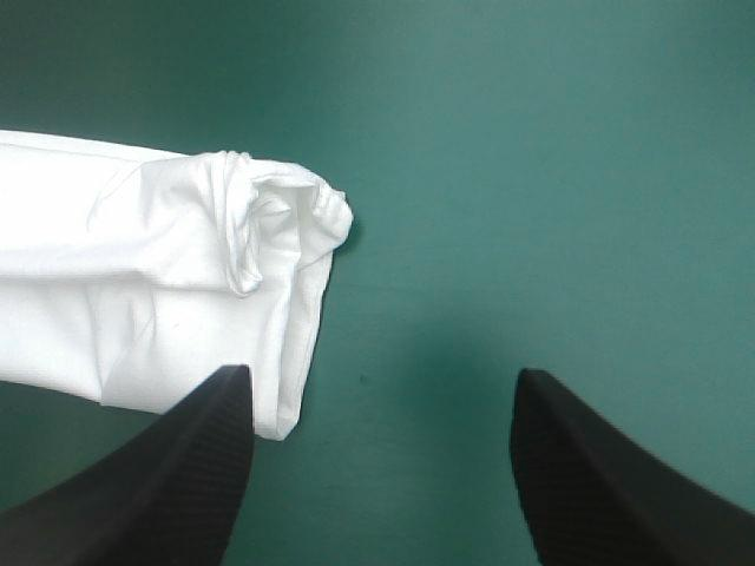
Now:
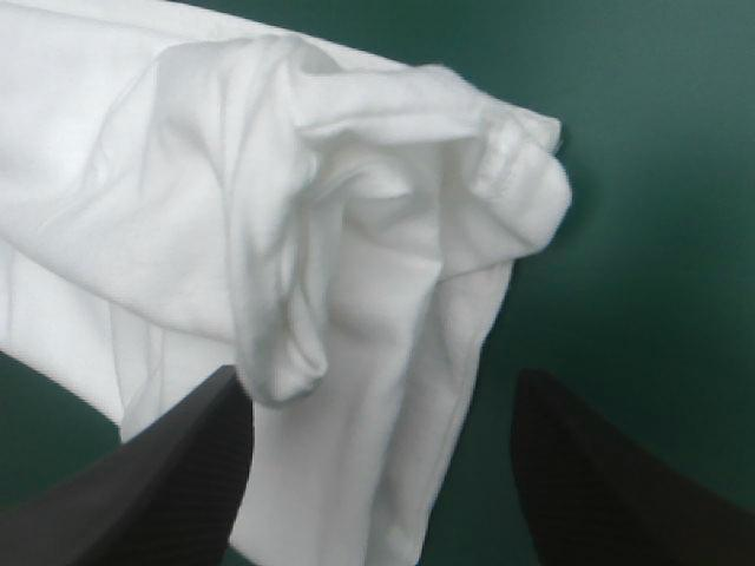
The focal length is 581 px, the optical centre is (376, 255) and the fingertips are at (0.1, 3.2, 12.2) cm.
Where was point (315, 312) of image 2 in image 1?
[254, 256]
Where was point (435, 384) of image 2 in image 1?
[300, 321]
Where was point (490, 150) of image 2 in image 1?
[319, 195]
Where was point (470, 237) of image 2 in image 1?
[310, 245]
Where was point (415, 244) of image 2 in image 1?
[288, 244]
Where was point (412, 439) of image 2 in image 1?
[291, 349]
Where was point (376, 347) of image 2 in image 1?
[274, 291]
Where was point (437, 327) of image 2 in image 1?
[298, 292]
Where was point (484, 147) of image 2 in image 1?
[317, 193]
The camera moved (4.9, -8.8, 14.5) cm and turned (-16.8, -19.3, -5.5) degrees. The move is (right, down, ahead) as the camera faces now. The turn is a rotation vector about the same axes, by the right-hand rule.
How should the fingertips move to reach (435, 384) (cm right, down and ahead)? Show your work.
Match in image 1: (300, 321)
Lens distortion: small
With the camera's turn undone = (300, 321) rotated by (16.8, 19.3, 5.5) degrees = (502, 149)
Disparity in y = 149 − 384 = -235 px
Pixels from centre = 149 − 255 = -106 px
Depth = (focal length × move down − pixels from centre × move ahead) / disparity = (581 × (-8.8) − (-106) × 14.5) / (-235) = (-5112.8 − (-1537)) / (-235) = -3575.8 / (-235) = 15.2 cm
Right of the camera = (x − centre x) × depth / focal length = (435 − 376) × 15.2 / 581 = 1.5 cm
Down from the camera = (y − centre y) × depth / focal length = (384 − 255) × 15.2 / 581 = 3.4 cm
From the fingertips = (right, down, depth) − fingertips = (1.5, 3.4, 15.2) − (0.1, 3.2, 12.2) = (1.4, 0.2, 3.0) cm
Is that point where the fingertips would close? no
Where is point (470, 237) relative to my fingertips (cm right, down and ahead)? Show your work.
Match in image 1: (310, 245)
Lens distortion: small
With the camera's turn undone = (310, 245) rotated by (16.8, 19.3, 5.5) degrees = (521, 68)
Disparity in y = 68 − 237 = -169 px
Pixels from centre = 68 − 255 = -187 px
Depth = (focal length × move down − pixels from centre × move ahead) / disparity = (581 × (-8.8) − (-187) × 14.5) / (-169) = (-5112.8 − (-2711.5)) / (-169) = -2401.3 / (-169) = 14.2 cm
Right of the camera = (x − centre x) × depth / focal length = (470 − 376) × 14.2 / 581 = 2.3 cm
Down from the camera = (y − centre y) × depth / focal length = (237 − 255) × 14.2 / 581 = -0.4 cm
From the fingertips = (right, down, depth) − fingertips = (2.3, -0.4, 14.2) − (0.1, 3.2, 12.2) = (2.2, -3.6, 2.0) cm
Is that point where the fingertips would close? no
